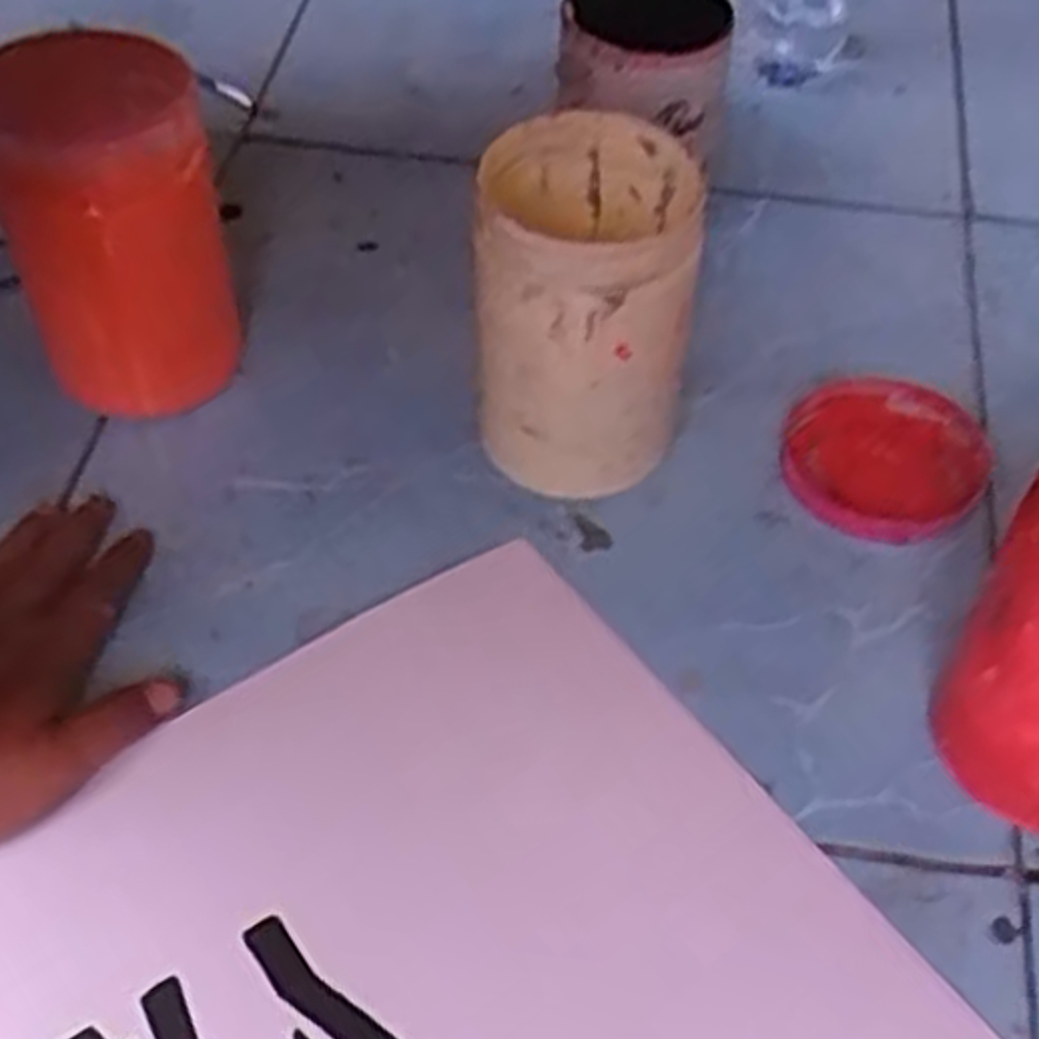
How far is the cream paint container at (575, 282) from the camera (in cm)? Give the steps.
Edges: (587, 109), (587, 498)
True span ~ 16.4 cm
Span in pixels = 498 - 109 = 389 px
Focal length ~ 1320 px
Depth = focal length * true span / span in pixels = 1320 * 16.4 / 389 = 55.7 cm
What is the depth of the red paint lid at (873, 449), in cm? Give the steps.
Edges: (779, 459), (991, 459)
True span ~ 9.7 cm
Span in pixels = 991 - 779 = 212 px
Depth = focal length * true span / span in pixels = 1320 * 9.7 / 212 = 60.4 cm
